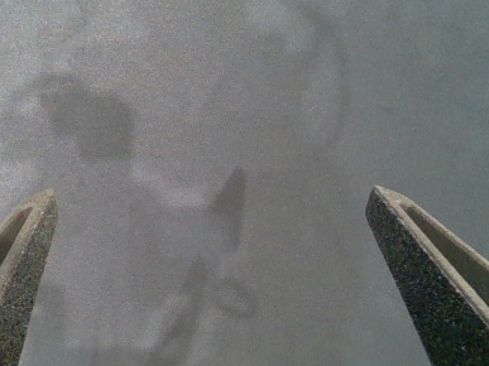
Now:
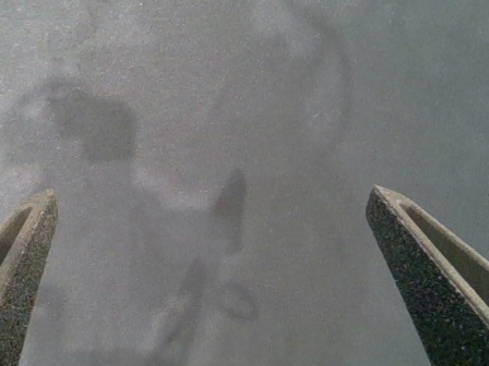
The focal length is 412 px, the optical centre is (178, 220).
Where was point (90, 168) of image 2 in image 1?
[83, 165]
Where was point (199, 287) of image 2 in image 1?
[195, 284]
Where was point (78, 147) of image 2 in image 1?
[71, 143]
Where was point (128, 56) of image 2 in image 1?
[119, 50]
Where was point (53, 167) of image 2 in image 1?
[45, 164]
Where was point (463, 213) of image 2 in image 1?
[460, 207]
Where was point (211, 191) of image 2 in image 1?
[206, 187]
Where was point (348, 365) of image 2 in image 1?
[346, 360]
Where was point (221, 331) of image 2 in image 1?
[218, 328]
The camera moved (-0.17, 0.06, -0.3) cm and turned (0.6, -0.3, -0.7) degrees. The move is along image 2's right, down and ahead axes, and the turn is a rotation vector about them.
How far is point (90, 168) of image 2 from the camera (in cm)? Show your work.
Match in image 1: (83, 165)
Lens distortion: small
With the camera's turn undone = (83, 165) rotated by (-0.6, 0.3, 0.7) degrees = (86, 168)
Disparity in x = 86 - 90 = -4 px, too small to triangulate
Depth: about 21.2 cm
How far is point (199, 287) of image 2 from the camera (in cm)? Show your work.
Match in image 1: (195, 284)
Lens distortion: small
With the camera's turn undone = (195, 284) rotated by (-0.6, 0.3, 0.7) degrees = (196, 289)
Disparity in x = 196 - 199 = -3 px, too small to triangulate
Depth: about 24.5 cm
